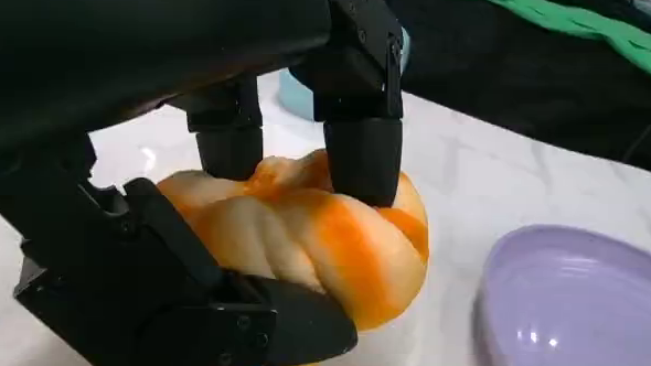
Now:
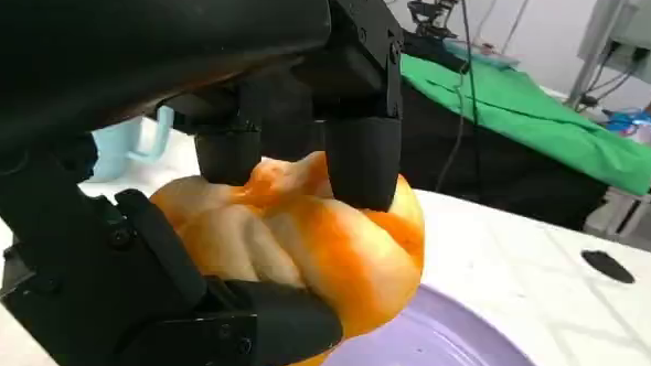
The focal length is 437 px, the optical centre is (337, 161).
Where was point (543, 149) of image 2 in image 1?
out of view
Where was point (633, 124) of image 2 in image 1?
out of view
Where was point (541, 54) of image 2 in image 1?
out of view
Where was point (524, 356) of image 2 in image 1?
out of view
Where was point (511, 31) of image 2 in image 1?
out of view
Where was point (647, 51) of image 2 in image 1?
out of view
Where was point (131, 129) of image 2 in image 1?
hidden
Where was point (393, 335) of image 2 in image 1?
[641, 312]
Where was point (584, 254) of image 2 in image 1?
out of view
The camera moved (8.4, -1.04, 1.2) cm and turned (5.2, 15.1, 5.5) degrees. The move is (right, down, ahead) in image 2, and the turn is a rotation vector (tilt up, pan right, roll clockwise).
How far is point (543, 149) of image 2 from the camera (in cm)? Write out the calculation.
In image 1: out of view, so can't triangulate
Depth ≈ 69.7 cm
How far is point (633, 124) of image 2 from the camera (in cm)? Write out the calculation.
In image 1: out of view, so can't triangulate
Depth ≈ 101.0 cm
